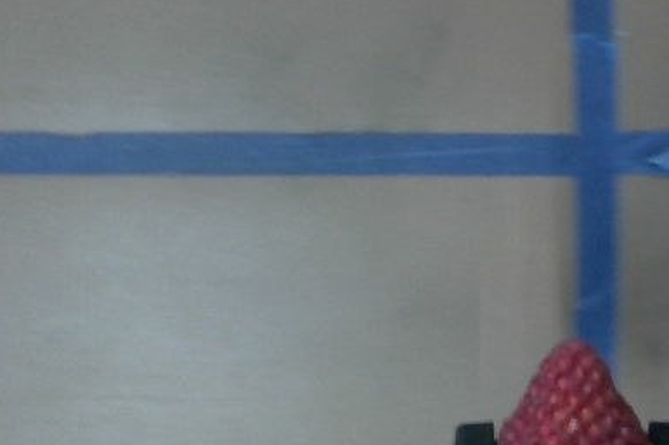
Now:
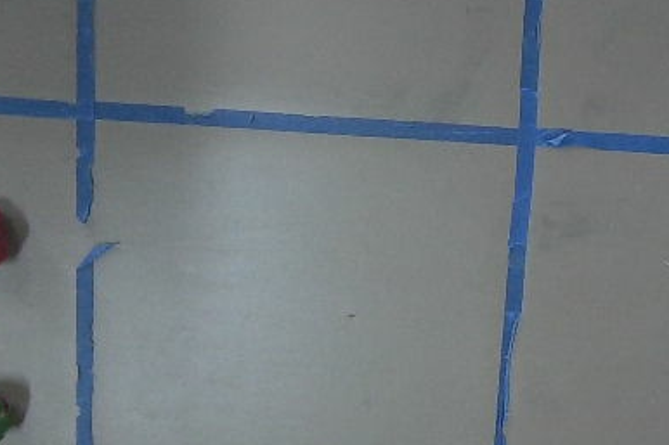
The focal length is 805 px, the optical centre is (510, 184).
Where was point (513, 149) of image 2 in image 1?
[569, 185]
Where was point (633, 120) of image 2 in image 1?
out of view
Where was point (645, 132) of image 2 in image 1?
out of view
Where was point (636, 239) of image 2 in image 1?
out of view
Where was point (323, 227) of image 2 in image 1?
[127, 401]
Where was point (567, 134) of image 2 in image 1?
out of view
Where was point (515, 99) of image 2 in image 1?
[563, 64]
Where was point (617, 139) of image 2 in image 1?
out of view
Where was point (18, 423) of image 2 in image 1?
out of view
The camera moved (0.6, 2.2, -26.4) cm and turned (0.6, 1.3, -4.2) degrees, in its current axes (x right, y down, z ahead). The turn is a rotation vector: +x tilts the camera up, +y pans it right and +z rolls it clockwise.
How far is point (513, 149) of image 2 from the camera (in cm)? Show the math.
Match in image 1: (569, 185)
Lens distortion: small
Corrected for the turn = (569, 185) rotated by (-0.6, -1.3, 4.2) degrees = (550, 197)
Shift in y = 197 − 149 = 48 px
Pixels from centre = 197 − 184 = 13 px
Depth = (focal length × move down − pixels from centre × move ahead) ÷ shift = (805 × 2.2 − 13 × (-26.4)) ÷ 48 = (1771 − (-343.2)) ÷ 48 = 2114.2 ÷ 48 = 44.0 cm
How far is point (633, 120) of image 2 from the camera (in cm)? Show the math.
Match in image 1: out of view, so can't triangulate
Depth ≈ 44.8 cm
